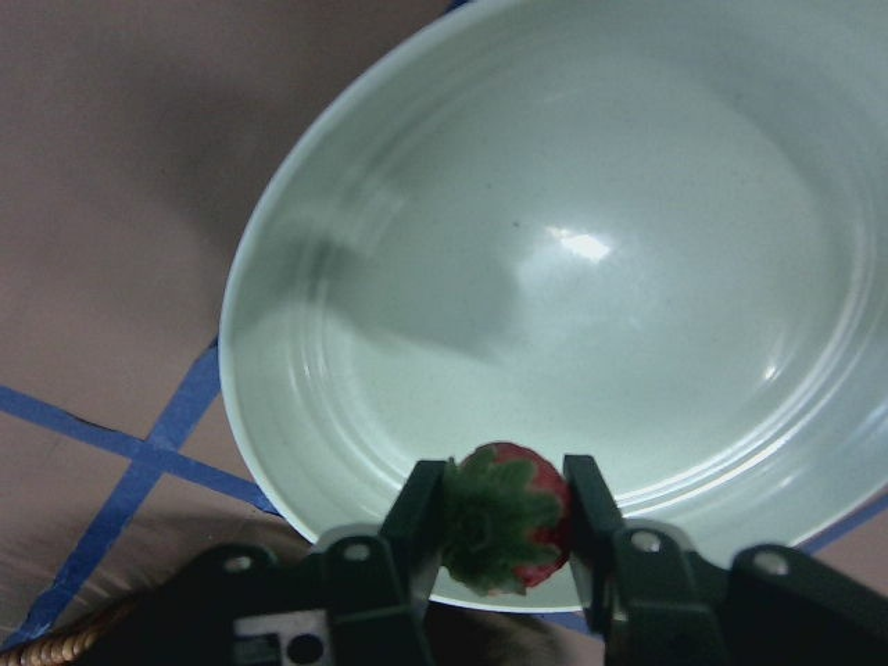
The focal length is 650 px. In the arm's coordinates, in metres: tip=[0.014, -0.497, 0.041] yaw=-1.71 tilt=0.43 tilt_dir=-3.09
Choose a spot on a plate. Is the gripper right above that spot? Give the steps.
Plate: pixel (580, 228)
Going straight down, the gripper lands at: (501, 488)
Gap right in the image ~ 0.023 m
Gap up in the image ~ 0.051 m
Image right, in the arm's axes = (cos(yaw), sin(yaw)) = (cos(-1.71), sin(-1.71)) = (-0.139, -0.990)
Image up, in the arm's axes = (-sin(yaw), cos(yaw)) = (0.990, -0.139)
Move = gap right * image right + gap up * image up = 0.023 * (-0.139, -0.990) + 0.051 * (0.990, -0.139) = (0.047, -0.030) m
Target = tip + move = (0.014, -0.497) + (0.047, -0.030) = (0.061, -0.527) m
Length of the move = sqrt(0.047**2 + (-0.030)**2) = 0.056 m
Lined up (within 0.02 m)? 0.056 >= 0.02, so no
